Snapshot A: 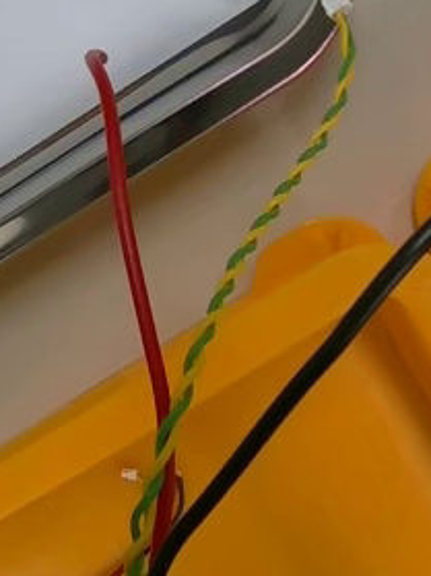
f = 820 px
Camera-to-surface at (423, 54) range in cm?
27.1 cm
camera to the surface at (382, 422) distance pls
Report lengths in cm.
30.8 cm
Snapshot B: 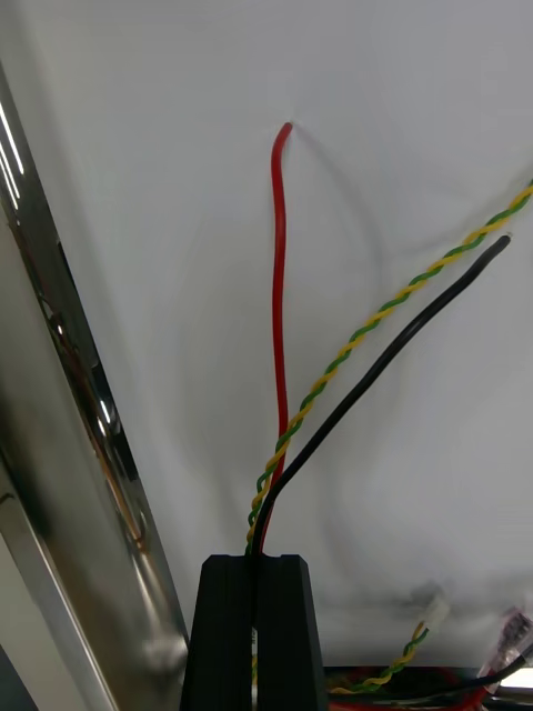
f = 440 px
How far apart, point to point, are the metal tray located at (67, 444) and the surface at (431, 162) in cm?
10.6 cm
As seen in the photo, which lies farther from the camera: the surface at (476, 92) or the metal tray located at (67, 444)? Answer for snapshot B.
The metal tray located at (67, 444)
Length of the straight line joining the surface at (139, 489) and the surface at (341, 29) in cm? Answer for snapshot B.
12.4 cm
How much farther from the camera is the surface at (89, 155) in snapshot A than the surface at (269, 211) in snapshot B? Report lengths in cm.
15.3 cm
